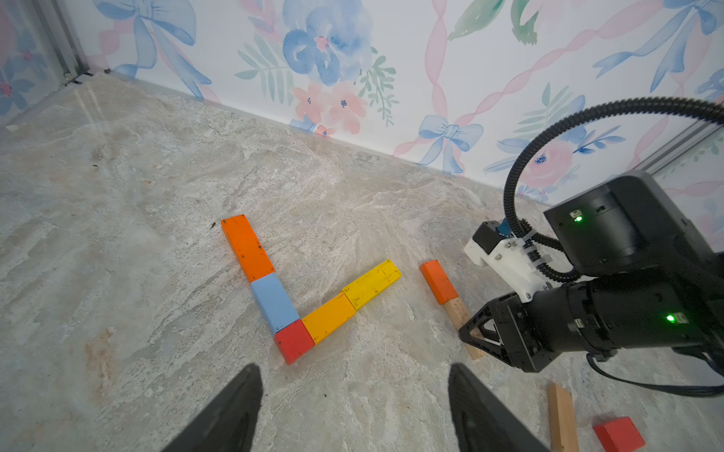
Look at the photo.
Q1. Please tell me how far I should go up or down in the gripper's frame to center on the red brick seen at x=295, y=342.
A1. down: 12.5 centimeters

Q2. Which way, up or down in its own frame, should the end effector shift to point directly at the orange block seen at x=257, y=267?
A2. down

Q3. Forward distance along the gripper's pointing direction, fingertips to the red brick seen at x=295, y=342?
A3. 12.0 centimeters

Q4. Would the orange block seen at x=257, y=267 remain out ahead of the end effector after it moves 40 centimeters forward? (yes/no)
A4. no

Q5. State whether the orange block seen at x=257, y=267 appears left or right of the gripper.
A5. left

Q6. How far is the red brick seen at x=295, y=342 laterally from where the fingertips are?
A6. left: 6.3 centimeters

